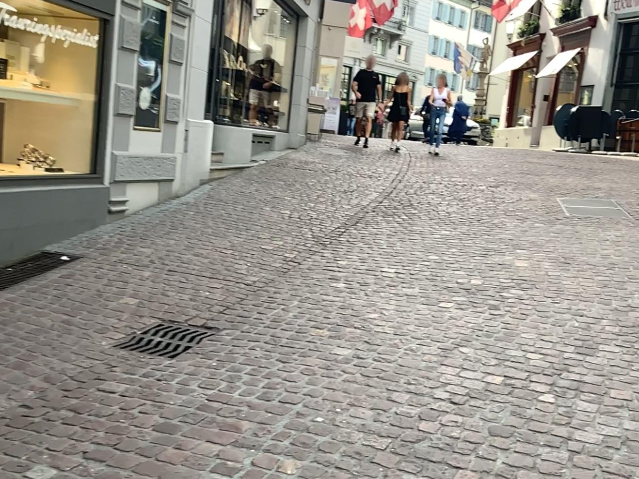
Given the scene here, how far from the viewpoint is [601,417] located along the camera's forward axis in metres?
3.23

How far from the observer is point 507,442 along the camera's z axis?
2981 mm

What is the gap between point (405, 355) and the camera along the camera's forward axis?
3.96 metres

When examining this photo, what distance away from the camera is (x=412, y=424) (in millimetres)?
3128

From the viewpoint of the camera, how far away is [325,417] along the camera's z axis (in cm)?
319

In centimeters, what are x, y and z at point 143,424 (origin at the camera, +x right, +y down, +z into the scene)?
(-70, 74, 311)

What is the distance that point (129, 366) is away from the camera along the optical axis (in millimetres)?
3763

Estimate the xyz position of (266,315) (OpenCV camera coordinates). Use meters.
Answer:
(-0.32, 0.47, 4.74)

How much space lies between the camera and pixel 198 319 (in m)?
4.63

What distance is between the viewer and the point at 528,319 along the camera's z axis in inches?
185

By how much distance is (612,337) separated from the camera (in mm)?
4330

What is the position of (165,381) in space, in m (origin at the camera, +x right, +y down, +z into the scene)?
(-0.71, 0.65, 3.58)
